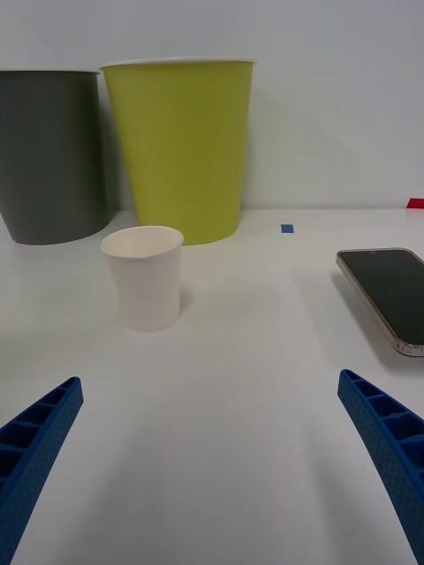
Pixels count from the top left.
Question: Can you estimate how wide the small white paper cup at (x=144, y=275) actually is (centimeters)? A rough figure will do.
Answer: 6 cm

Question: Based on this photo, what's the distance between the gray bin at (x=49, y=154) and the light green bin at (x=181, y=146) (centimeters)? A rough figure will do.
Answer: 18 cm

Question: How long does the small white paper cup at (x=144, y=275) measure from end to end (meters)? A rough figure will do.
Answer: 0.10 m

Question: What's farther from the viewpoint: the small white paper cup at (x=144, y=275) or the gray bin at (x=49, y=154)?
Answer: The gray bin

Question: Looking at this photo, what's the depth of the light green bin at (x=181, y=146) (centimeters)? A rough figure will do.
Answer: 43 cm

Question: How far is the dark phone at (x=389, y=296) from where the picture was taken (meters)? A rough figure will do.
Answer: 0.30 m

